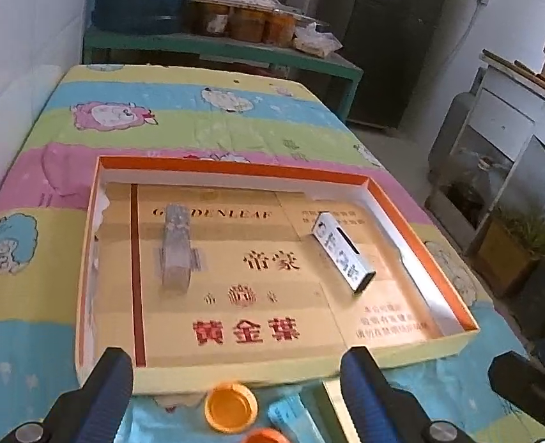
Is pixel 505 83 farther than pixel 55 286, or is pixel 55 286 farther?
pixel 505 83

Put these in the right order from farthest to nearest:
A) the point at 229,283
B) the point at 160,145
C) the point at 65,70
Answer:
the point at 65,70
the point at 160,145
the point at 229,283

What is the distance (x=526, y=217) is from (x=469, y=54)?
1.192 meters

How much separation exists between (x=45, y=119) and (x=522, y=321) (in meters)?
1.484

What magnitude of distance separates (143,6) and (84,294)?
3.088 ft

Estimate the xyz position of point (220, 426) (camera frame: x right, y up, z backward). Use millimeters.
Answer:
(-28, -116, -199)

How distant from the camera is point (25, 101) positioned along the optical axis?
41.5 centimetres

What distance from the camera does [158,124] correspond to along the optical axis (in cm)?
50.1

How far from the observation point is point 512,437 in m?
0.241

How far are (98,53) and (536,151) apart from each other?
58.11 inches

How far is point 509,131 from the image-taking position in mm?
1254

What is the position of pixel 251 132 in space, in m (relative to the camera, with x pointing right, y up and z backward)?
(-0.029, 0.127, -0.549)

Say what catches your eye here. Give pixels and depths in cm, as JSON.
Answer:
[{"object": "shallow cardboard tray", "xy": [418, 247], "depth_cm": 36.7}]

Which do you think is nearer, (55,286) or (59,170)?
(55,286)

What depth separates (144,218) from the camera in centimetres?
33.6

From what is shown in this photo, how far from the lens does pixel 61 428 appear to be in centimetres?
6.7

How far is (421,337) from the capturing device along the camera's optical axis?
306mm

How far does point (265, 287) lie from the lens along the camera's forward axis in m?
0.303
